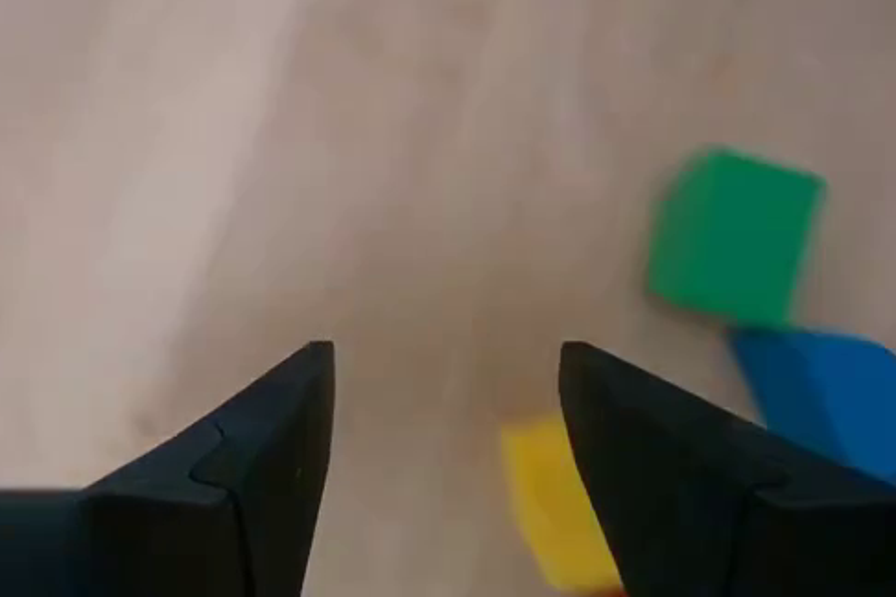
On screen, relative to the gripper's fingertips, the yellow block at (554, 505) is lower.
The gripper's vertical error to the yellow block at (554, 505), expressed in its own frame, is 4.0 centimeters down.
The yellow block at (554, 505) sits 13.4 centimeters from the camera.
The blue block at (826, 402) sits 13.3 centimeters from the camera.
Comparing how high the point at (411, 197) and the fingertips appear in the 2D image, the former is higher.
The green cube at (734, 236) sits 13.8 centimeters from the camera.
